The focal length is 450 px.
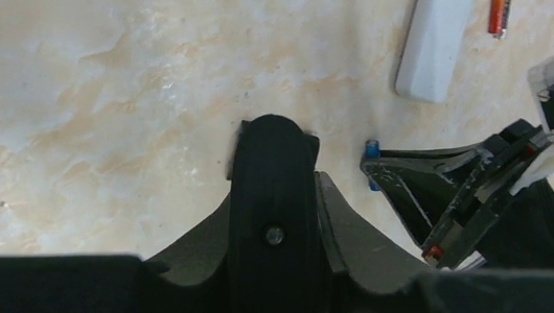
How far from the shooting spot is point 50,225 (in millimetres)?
237

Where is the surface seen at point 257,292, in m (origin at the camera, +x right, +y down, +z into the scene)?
(-0.003, 0.023, 0.079)

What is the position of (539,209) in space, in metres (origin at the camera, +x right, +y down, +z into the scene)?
(0.151, 0.030, 0.257)

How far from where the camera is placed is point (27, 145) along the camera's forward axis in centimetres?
21.9

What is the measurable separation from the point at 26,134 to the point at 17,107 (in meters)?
0.013

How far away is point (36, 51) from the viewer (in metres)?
0.209

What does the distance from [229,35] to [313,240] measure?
0.205 meters

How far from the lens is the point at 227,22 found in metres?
0.260

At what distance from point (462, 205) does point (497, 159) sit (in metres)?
0.036

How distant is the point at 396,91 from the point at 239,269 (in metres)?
0.310

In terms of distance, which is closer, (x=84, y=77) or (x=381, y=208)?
(x=84, y=77)

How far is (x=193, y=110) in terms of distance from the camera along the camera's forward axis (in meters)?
0.265

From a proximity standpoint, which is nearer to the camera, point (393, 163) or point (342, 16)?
point (342, 16)

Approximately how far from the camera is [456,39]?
0.361 m

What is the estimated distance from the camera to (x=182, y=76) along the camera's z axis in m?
0.254

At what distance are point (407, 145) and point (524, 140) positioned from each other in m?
0.135

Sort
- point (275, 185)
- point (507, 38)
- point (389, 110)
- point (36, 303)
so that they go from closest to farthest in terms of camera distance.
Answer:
1. point (36, 303)
2. point (275, 185)
3. point (389, 110)
4. point (507, 38)

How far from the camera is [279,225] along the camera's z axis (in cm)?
8.1

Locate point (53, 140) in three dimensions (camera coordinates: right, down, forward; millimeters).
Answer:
(-110, -8, 225)

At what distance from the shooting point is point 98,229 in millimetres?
252

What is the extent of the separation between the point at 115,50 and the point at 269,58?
0.096m

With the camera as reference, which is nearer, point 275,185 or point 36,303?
point 36,303

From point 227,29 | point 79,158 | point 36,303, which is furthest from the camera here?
point 227,29
